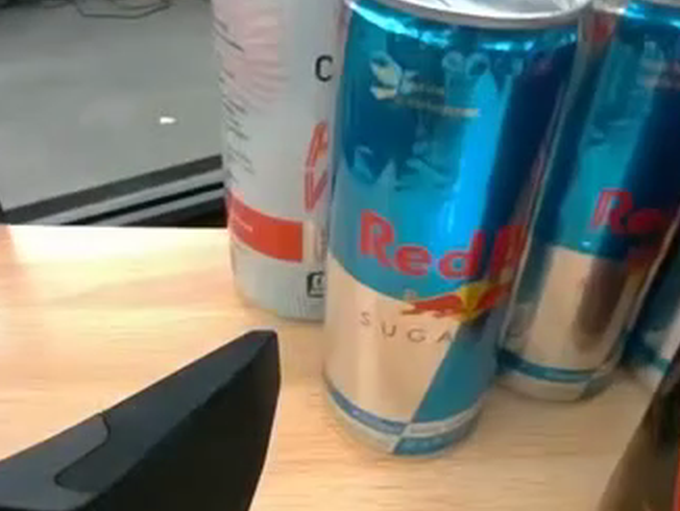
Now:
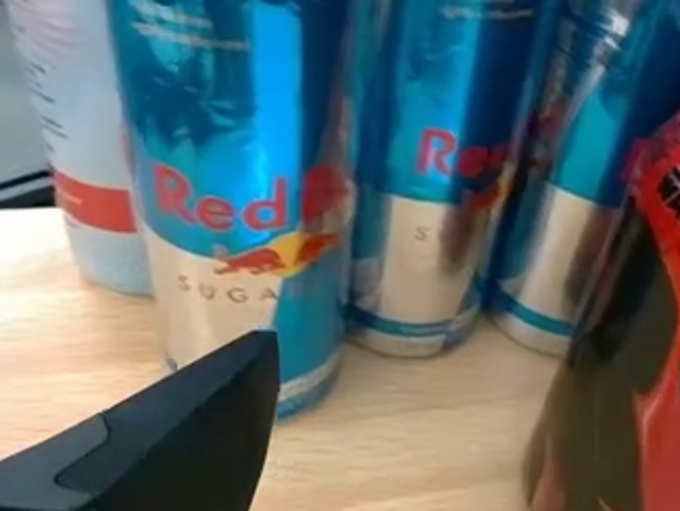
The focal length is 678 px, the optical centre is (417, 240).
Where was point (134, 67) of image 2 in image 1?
[365, 126]
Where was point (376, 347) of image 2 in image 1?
[520, 389]
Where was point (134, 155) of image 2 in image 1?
[338, 200]
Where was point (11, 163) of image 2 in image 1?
[119, 167]
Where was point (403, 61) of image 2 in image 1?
[590, 125]
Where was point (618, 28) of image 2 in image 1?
out of view
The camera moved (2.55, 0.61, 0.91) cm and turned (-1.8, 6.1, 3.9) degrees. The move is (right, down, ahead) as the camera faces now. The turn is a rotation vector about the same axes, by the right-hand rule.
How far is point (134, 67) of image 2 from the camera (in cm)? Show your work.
In image 1: (365, 126)
Lens distortion: small
Without the rotation = (365, 126) rotated by (1.8, -6.1, -3.9) degrees = (282, 109)
Parallax in x = 282 - 134 = 148 px
Pixels from centre = 282 - 417 = -135 px
Depth = (focal length × move right - pixels from centre × move ahead) / parallax = (678 × 2.55 - (-135) × 0.91) / 148 = (1728.9 - (-122.85)) / 148 = 1851.75 / 148 = 12.5 cm
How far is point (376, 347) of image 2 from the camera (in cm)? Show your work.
In image 1: (520, 389)
Lens distortion: small
Without the rotation = (520, 389) rotated by (1.8, -6.1, -3.9) degrees = (456, 361)
Parallax in x = 456 - 376 = 80 px
Pixels from centre = 456 - 417 = 39 px
Depth = (focal length × move right - pixels from centre × move ahead) / parallax = (678 × 2.55 - 39 × 0.91) / 80 = (1728.9 - 35.49) / 80 = 1693.41 / 80 = 21.2 cm
